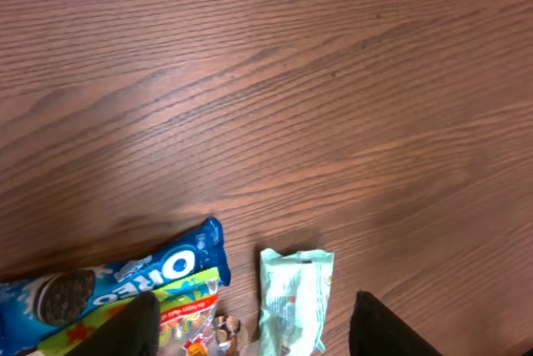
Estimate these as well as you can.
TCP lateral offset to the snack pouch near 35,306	Left 15.9 centimeters
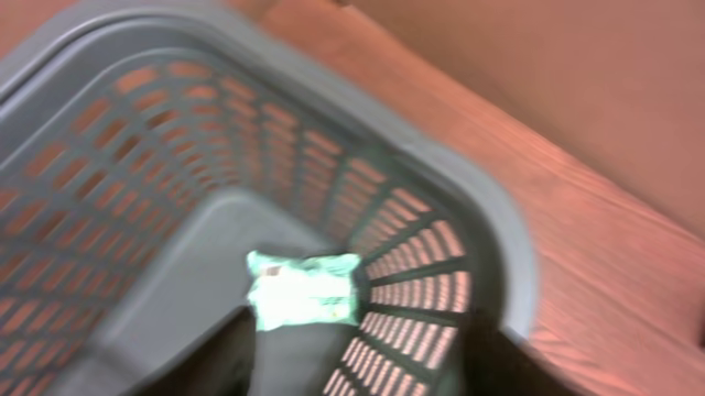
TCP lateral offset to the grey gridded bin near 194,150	Left 14.6 centimeters
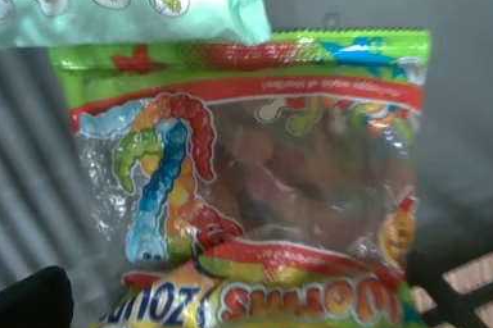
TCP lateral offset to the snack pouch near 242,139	Left 1.5 centimeters
